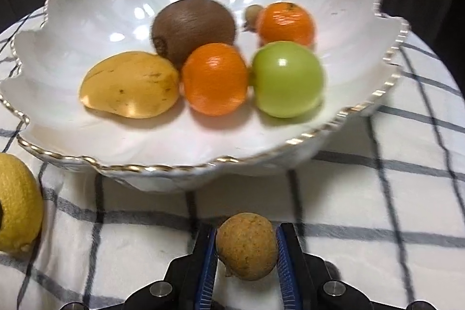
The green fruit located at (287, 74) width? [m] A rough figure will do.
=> 0.04 m
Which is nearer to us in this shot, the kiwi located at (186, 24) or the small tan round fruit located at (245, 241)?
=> the small tan round fruit
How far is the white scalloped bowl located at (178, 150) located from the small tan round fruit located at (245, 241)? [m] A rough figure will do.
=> 0.09 m
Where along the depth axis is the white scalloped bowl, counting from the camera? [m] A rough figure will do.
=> 0.18 m
